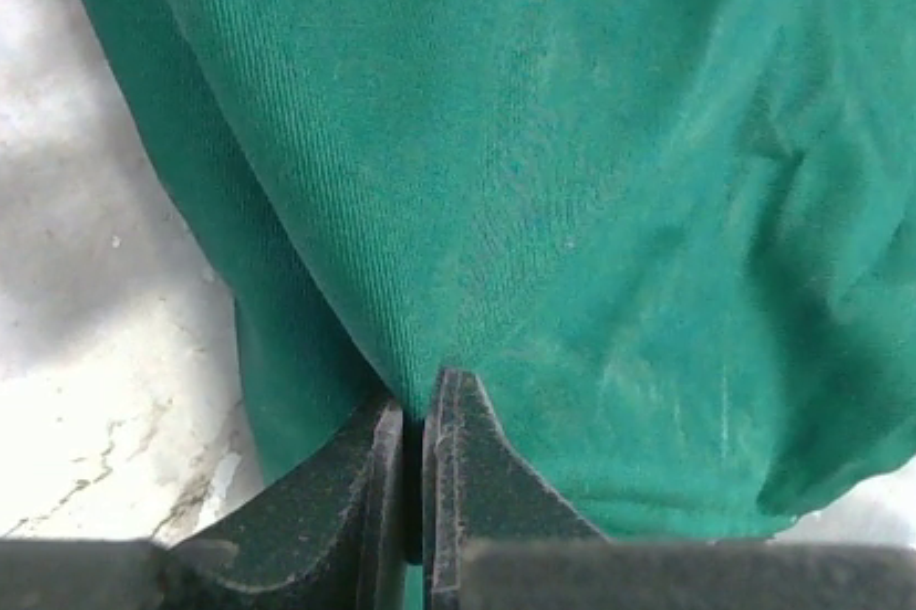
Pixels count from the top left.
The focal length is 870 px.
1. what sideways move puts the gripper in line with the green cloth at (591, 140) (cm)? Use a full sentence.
The TCP must translate sideways to align with the green cloth at (591, 140), by 3.6 cm to the right.
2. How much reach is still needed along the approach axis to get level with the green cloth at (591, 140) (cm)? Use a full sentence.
Along the gripper's pointing direction, the green cloth at (591, 140) lies ahead of the fingertips by 7.0 cm.
